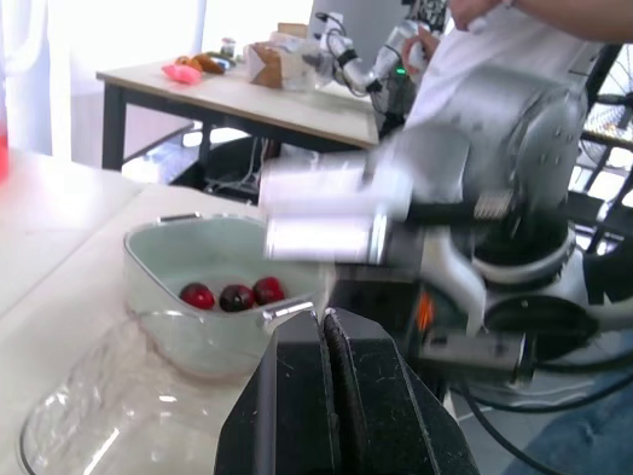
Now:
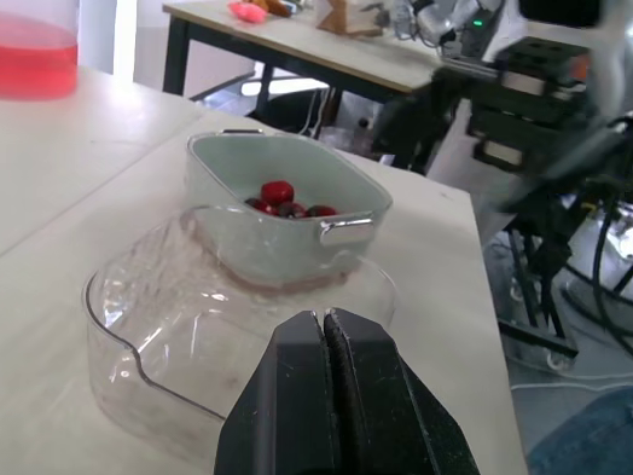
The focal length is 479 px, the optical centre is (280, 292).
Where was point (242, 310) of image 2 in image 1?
[193, 407]
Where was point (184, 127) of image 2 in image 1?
[124, 206]
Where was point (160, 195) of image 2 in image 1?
[101, 285]
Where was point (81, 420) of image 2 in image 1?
out of view
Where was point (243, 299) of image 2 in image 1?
[193, 395]
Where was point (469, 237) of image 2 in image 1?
hidden
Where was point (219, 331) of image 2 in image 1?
[170, 434]
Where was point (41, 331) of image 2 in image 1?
out of view
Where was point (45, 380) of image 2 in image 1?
out of view
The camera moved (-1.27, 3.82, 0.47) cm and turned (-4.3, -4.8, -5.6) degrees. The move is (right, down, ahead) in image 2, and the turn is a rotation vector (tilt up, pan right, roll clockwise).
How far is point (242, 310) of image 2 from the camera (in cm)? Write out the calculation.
Same point in image 1: (193, 407)
Lens distortion: small
With the camera's turn undone = (193, 407) rotated by (4.3, 4.8, 5.6) degrees = (226, 362)
Disparity in y = 362 − 310 = 52 px
Pixels from centre = 362 − 292 = 70 px
Depth = (focal length × move down − pixels from centre × move ahead) ÷ disparity = (479 × 3.82 − 70 × 0.47) ÷ 52 = (1829.78 − 32.9) ÷ 52 = 1796.88 ÷ 52 = 34.6 cm
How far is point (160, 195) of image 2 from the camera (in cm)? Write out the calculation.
Same point in image 1: (101, 285)
Lens distortion: small
With the camera's turn undone = (101, 285) rotated by (4.3, 4.8, 5.6) degrees = (148, 234)
Disparity in y = 234 − 195 = 39 px
Pixels from centre = 234 − 292 = -58 px
Depth = (focal length × move down − pixels from centre × move ahead) ÷ disparity = (479 × 3.82 − (-58) × 0.47) ÷ 39 = (1829.78 − (-27.26)) ÷ 39 = 1857.04 ÷ 39 = 47.6 cm
